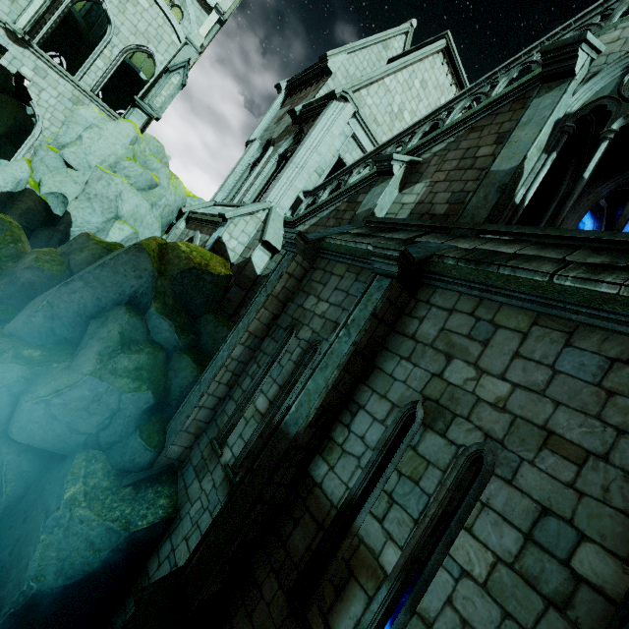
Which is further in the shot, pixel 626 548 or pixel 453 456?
pixel 453 456

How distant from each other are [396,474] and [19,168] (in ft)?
62.8

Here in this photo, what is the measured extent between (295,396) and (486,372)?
2815 mm

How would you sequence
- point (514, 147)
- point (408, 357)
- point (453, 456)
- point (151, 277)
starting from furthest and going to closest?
point (151, 277) → point (514, 147) → point (408, 357) → point (453, 456)

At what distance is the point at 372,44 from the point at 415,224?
49.5ft

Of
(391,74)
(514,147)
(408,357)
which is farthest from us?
(391,74)

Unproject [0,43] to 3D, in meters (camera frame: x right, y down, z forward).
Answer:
(-16.10, -13.88, 16.12)

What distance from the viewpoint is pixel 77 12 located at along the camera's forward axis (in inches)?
1021

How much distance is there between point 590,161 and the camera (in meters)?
5.52

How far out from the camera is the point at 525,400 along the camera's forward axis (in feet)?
11.8

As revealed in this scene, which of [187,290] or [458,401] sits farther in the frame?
[187,290]

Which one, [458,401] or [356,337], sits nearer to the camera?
[458,401]

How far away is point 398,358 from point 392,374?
28 centimetres

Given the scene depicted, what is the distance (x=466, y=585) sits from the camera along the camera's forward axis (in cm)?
317

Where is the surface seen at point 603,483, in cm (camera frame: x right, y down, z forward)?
(267, 155, 290)

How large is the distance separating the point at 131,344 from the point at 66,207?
1145 centimetres

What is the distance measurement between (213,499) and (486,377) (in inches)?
212

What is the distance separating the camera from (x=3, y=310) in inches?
303

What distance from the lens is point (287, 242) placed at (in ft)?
25.1

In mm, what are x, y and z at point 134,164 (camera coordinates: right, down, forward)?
(-8660, -7197, 15102)

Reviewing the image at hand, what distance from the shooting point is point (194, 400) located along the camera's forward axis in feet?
23.8

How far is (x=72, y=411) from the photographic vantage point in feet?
21.0

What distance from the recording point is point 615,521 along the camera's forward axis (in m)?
2.75
